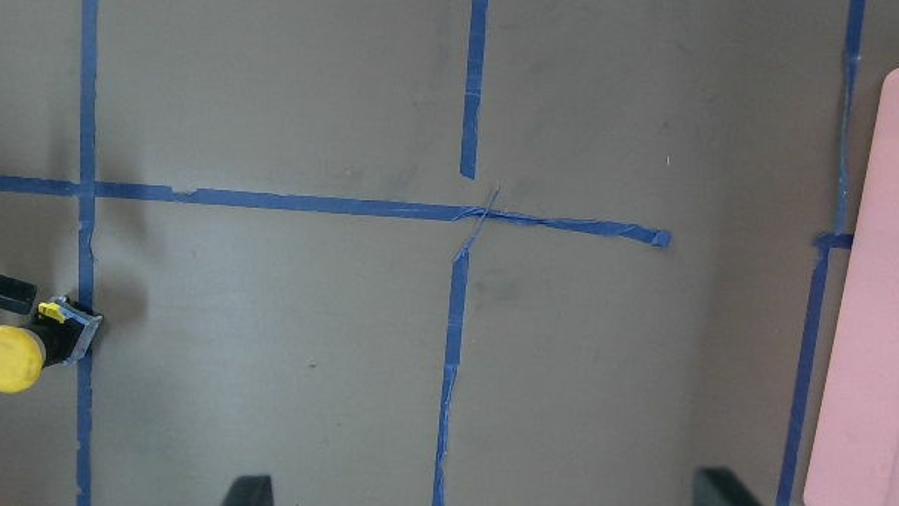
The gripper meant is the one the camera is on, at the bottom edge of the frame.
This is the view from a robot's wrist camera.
Prompt: how far to the cap from the fingertips
Response: 0.326 meters.

